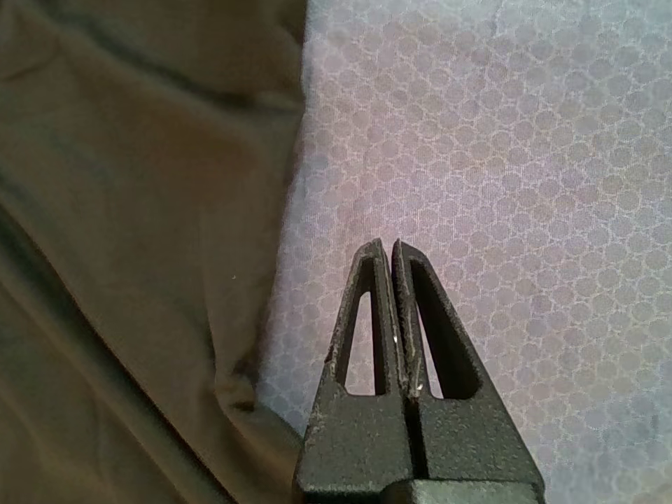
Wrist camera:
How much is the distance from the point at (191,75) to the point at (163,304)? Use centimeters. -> Around 9.7 cm.
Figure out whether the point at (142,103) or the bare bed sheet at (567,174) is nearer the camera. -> The bare bed sheet at (567,174), it seems.
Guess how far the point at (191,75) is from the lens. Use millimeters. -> That's 185 mm.
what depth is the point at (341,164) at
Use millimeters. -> Its depth is about 177 mm.
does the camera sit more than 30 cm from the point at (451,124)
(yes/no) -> no
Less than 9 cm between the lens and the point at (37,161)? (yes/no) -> no
